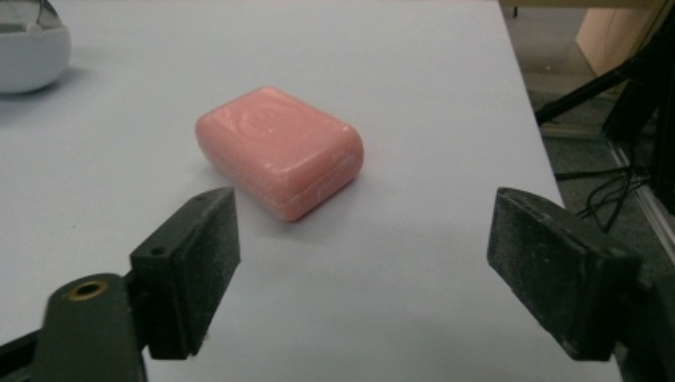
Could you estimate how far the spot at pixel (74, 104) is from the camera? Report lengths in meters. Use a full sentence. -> Along the camera's viewing axis, the spot at pixel (74, 104) is 0.250 m out.
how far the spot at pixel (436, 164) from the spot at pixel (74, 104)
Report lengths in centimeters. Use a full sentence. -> The segment joining the spot at pixel (436, 164) and the spot at pixel (74, 104) has a length of 25.9 cm.
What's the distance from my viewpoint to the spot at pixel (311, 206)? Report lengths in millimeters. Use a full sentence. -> The spot at pixel (311, 206) is at a depth of 153 mm.
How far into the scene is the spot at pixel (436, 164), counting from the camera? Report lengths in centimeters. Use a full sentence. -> From where the picture was taken, the spot at pixel (436, 164) is about 17.4 cm away.
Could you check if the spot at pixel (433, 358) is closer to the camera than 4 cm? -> No
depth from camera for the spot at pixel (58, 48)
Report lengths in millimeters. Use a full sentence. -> In camera coordinates, the spot at pixel (58, 48) has a depth of 262 mm.
